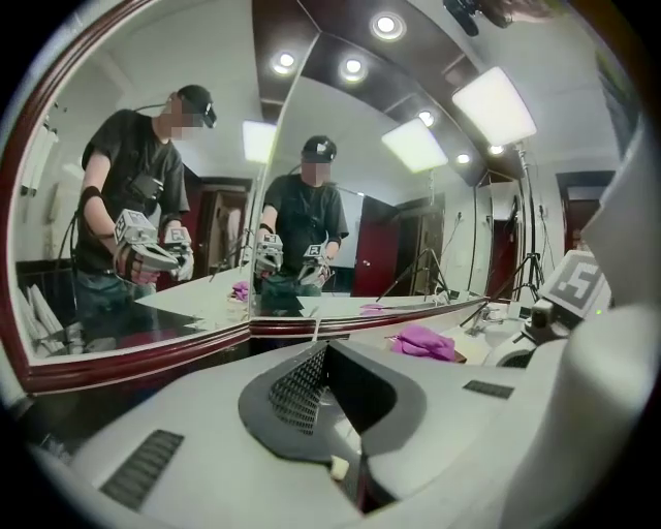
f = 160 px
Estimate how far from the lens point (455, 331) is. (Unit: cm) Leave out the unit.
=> 58.6
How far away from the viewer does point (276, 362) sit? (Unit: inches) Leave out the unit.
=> 2.8
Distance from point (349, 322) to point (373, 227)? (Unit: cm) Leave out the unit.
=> 177.9
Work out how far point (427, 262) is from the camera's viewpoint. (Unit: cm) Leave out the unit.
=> 93.0
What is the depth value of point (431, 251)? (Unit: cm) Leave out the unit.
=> 90.8
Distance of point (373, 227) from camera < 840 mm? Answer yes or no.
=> No.
